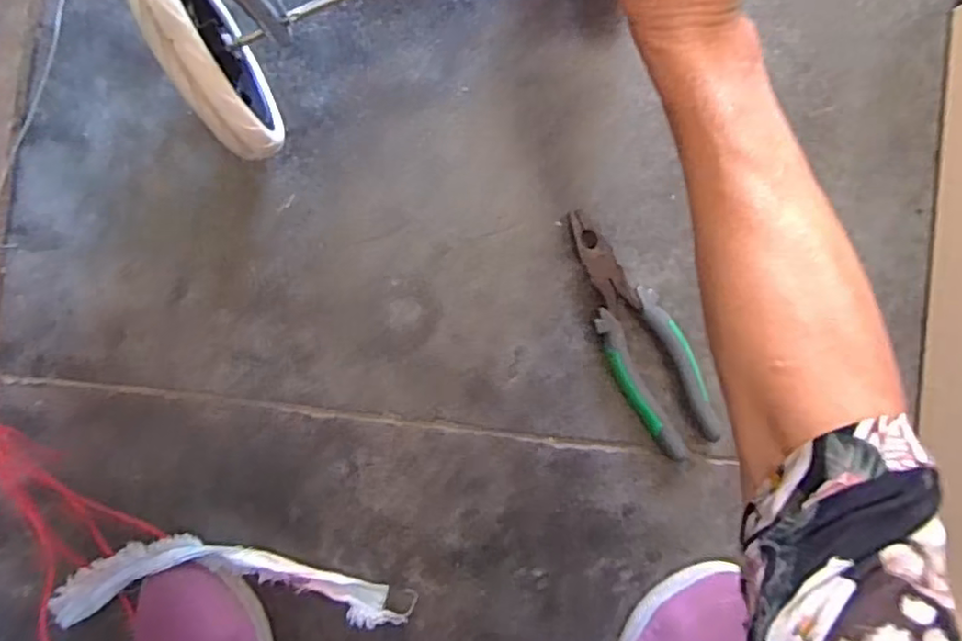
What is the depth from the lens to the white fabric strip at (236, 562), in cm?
47.1
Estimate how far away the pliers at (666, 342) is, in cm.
47.7
